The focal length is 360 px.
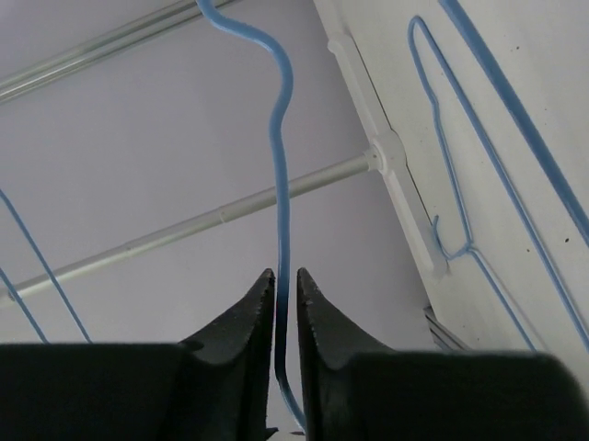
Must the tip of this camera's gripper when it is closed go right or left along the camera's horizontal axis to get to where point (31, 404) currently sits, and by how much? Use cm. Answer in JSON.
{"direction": "left", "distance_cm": 1.9}

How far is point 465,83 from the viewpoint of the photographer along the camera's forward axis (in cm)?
26.9

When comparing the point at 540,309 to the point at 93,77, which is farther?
the point at 93,77

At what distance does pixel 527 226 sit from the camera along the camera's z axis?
0.837 ft

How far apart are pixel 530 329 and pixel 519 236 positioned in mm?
97

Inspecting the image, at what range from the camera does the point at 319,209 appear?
2.360 feet

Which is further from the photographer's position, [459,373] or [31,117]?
[31,117]

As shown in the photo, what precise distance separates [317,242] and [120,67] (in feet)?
1.77

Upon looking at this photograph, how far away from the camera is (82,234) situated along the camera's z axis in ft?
2.48

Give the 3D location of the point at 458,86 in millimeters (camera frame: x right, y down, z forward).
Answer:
(128, -107, 279)

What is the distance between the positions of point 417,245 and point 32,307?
80.1 cm

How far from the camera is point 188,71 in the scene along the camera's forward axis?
28.38 inches

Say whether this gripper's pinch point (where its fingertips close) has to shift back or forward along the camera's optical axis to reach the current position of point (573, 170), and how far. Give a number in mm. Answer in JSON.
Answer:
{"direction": "forward", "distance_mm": 47}

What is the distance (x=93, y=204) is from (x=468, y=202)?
71.7cm

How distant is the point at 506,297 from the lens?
33.5cm

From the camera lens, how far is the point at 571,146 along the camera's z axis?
192mm

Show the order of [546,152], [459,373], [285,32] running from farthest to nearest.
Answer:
[285,32], [546,152], [459,373]

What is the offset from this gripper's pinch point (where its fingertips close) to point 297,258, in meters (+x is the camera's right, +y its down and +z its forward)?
(0.010, 0.050, 0.578)

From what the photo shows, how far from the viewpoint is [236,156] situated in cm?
72.4

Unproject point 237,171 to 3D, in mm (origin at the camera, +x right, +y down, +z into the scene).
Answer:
(-113, -105, 725)

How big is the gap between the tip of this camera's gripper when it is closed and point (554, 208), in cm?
18.5

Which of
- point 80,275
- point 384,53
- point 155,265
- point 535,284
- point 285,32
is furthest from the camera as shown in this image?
point 155,265

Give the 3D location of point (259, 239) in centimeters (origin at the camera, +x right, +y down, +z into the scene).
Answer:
(-6.9, 3.2, 73.0)

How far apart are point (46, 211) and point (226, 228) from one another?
1.292 ft

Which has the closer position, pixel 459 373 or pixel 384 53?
pixel 459 373

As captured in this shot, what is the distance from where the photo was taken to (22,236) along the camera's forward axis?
0.77 m

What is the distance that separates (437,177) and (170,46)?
0.61 m
